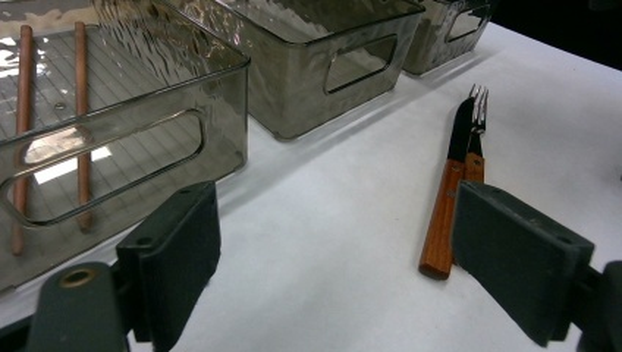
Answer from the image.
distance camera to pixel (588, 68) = 0.429m.
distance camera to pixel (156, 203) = 0.176m.
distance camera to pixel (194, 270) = 0.079m.
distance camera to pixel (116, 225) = 0.164m.
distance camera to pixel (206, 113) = 0.163m.
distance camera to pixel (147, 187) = 0.164m.
